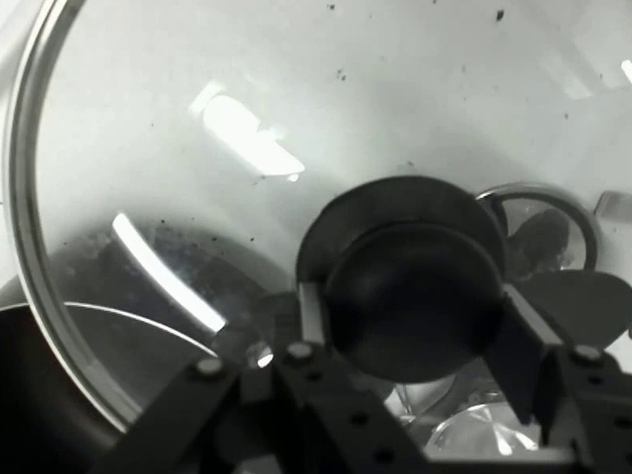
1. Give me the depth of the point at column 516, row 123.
~32.9 centimeters
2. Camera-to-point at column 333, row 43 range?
~32.3 centimeters
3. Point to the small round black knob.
column 408, row 281
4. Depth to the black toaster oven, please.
not in frame
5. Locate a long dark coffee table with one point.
not in the image
